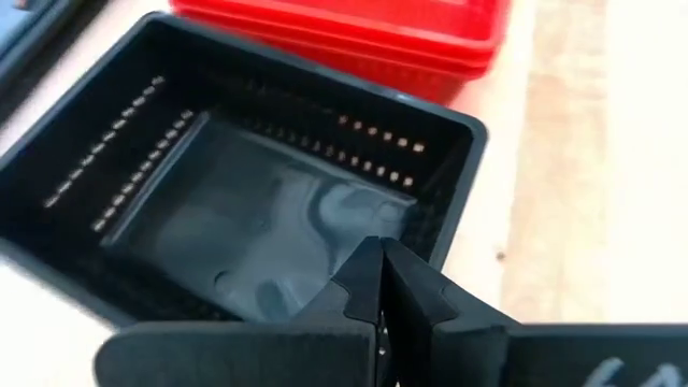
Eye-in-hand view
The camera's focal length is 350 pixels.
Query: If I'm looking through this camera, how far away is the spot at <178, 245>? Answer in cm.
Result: Around 16.7 cm.
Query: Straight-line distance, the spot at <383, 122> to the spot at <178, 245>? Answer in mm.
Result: Around 113 mm.
